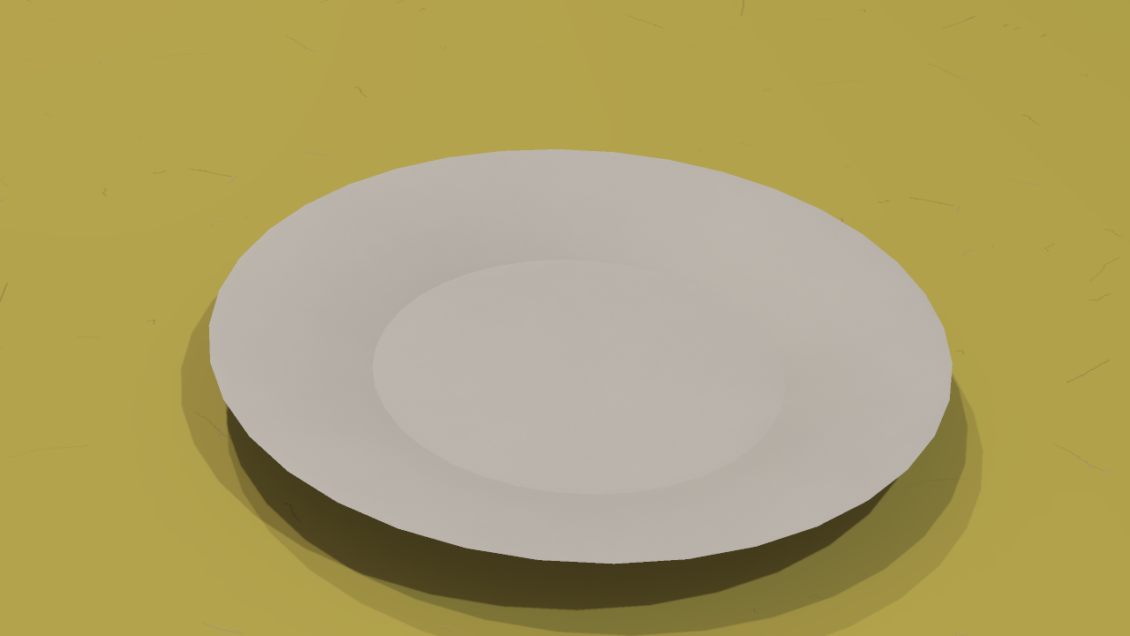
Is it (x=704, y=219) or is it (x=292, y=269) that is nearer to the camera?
(x=292, y=269)

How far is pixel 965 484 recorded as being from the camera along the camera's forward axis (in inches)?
19.00

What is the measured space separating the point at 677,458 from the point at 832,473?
0.037 m

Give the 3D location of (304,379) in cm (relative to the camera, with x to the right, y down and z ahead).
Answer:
(-5.9, 1.4, 48.5)

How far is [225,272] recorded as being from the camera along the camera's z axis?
54.2 cm

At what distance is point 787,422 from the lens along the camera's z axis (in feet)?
1.607

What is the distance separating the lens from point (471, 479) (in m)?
0.465

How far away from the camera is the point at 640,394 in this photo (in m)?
0.499

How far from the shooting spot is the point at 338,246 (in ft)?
1.744

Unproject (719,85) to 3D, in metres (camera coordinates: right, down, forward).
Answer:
(0.046, -0.070, 0.644)

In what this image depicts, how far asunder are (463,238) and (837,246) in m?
0.095

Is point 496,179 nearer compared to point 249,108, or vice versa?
point 496,179

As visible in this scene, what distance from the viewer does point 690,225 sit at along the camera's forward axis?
0.552 metres

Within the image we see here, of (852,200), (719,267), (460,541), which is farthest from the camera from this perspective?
(852,200)

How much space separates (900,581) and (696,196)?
143 millimetres

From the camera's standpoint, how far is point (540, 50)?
0.658 meters

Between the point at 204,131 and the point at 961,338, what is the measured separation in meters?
0.221
